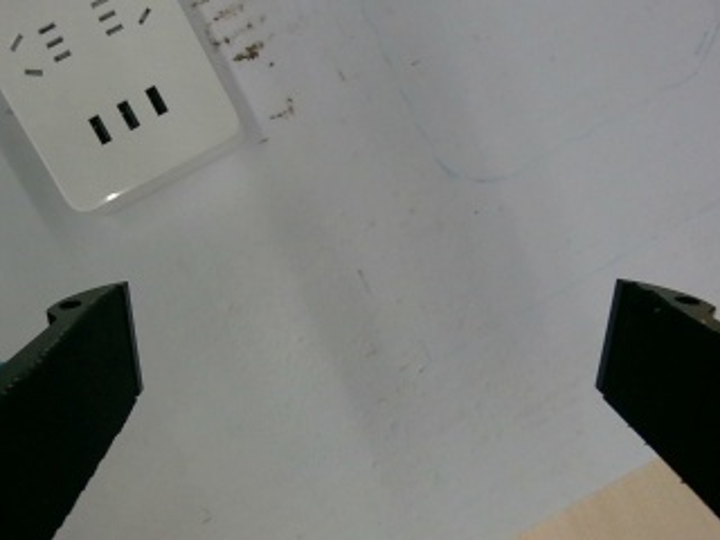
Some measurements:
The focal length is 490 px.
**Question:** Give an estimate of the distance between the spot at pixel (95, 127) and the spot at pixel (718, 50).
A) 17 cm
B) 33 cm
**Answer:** B)

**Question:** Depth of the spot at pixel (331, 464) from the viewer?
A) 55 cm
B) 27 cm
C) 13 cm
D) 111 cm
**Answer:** B)

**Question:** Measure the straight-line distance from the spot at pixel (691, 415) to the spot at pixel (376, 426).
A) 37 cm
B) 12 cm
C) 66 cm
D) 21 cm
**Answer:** D)

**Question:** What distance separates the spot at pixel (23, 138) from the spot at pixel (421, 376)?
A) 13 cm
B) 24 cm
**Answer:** B)

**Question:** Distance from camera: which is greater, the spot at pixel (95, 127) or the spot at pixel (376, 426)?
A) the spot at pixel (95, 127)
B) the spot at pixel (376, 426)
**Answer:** B)

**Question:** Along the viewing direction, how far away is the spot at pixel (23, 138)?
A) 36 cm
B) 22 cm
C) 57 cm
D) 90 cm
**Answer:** B)

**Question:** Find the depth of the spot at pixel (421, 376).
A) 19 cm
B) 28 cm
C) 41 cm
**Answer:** B)

